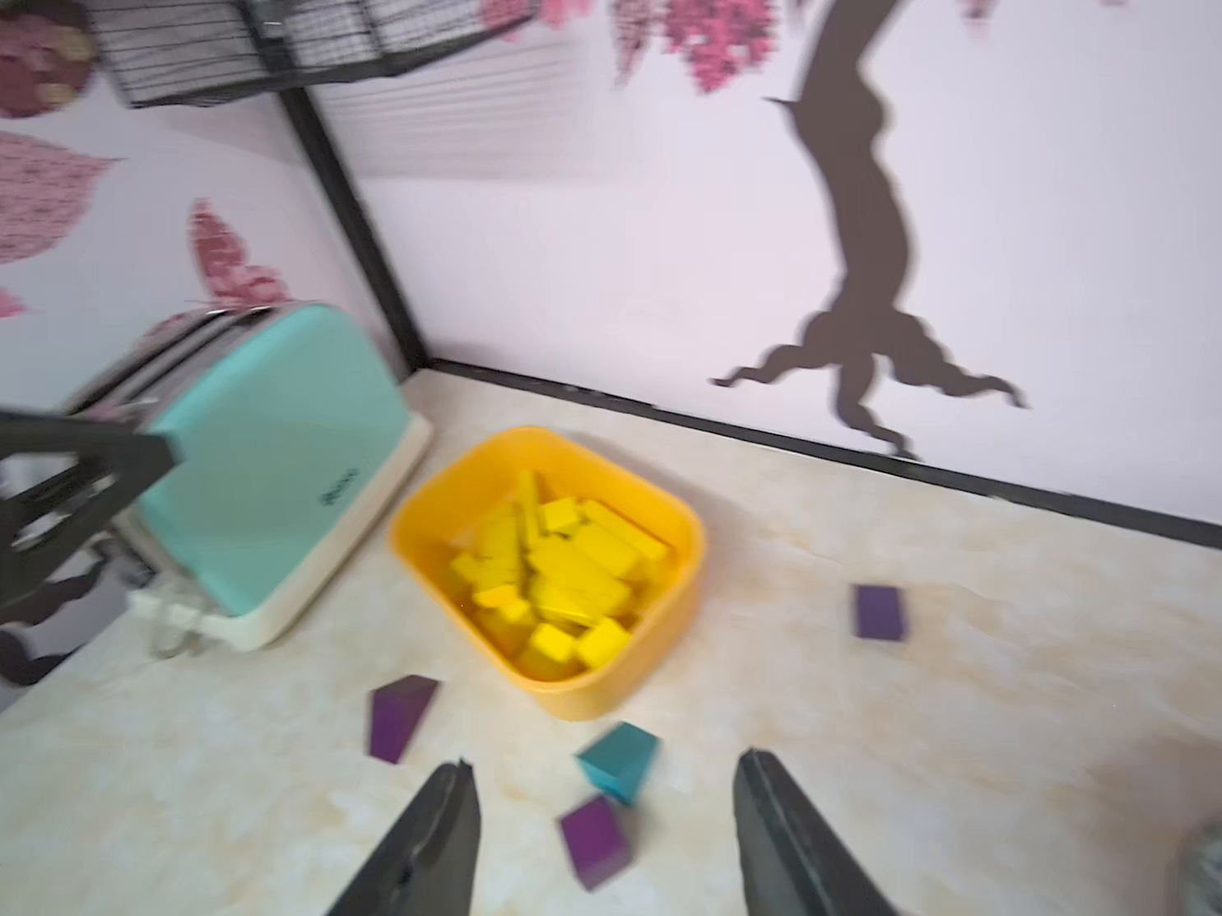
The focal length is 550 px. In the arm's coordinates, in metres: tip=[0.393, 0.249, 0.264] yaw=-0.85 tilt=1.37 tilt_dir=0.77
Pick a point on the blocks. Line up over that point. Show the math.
Blocks: pixel (560, 572)
Where the gripper would land: below the image
Error right in the image: about -0.082 m
Error up in the image: about 0.249 m
Image right, in the arm's axes = (cos(yaw), sin(yaw)) = (cos(-0.85), sin(-0.85)) = (0.660, -0.751)
Image up, in the arm's axes = (-sin(yaw), cos(yaw)) = (0.751, 0.660)
Move = error right * image right + error up * image up = -0.082 * (0.660, -0.751) + 0.249 * (0.751, 0.660) = (0.133, 0.226) m
Goal = tip + move = (0.393, 0.249) + (0.133, 0.226) = (0.526, 0.475) m
Length of the move = sqrt(0.133^2 + 0.226^2) = 0.262 m
Lined up to begin with (within 0.02 m)? 0.262 >= 0.02, so no
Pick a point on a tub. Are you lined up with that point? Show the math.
Tub: pixel (591, 696)
Where the gripper would land: below the image
Error right in the image: about -0.052 m
Error up in the image: about 0.140 m
Image right, in the arm's axes = (cos(yaw), sin(yaw)) = (cos(-0.85), sin(-0.85)) = (0.660, -0.751)
Image up, in the arm's axes = (-sin(yaw), cos(yaw)) = (0.751, 0.660)
Move = error right * image right + error up * image up = -0.052 * (0.660, -0.751) + 0.140 * (0.751, 0.660) = (0.071, 0.131) m
Goal = tip + move = (0.393, 0.249) + (0.071, 0.131) = (0.464, 0.380) m
Length of the move = sqrt(0.071^2 + 0.131^2) = 0.149 m
Lined up (within 0.02 m)? 0.149 >= 0.02, so no
